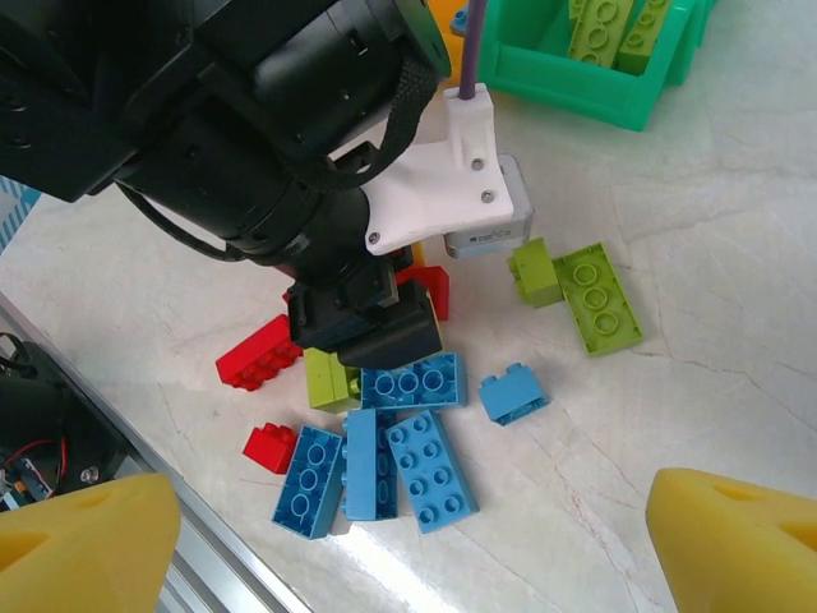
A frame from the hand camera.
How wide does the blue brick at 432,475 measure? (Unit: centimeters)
3.3 centimeters
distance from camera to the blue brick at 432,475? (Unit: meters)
0.286 meters
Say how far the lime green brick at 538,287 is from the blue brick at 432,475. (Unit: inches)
4.8 inches
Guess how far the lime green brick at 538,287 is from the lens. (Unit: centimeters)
28.7 centimeters
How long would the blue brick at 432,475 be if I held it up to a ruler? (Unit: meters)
0.063 meters
